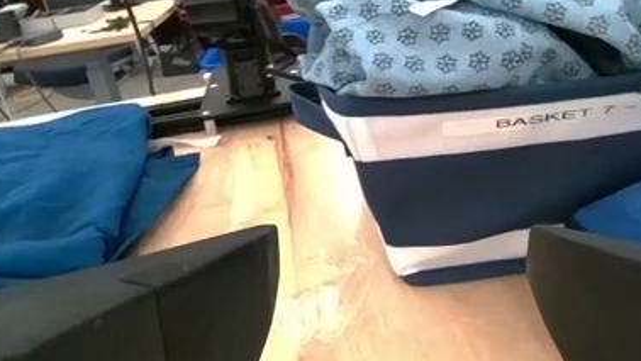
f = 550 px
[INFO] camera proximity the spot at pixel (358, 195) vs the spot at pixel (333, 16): The spot at pixel (333, 16)
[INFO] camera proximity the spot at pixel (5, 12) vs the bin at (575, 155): The bin at (575, 155)
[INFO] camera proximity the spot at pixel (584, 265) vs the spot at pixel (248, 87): The spot at pixel (584, 265)
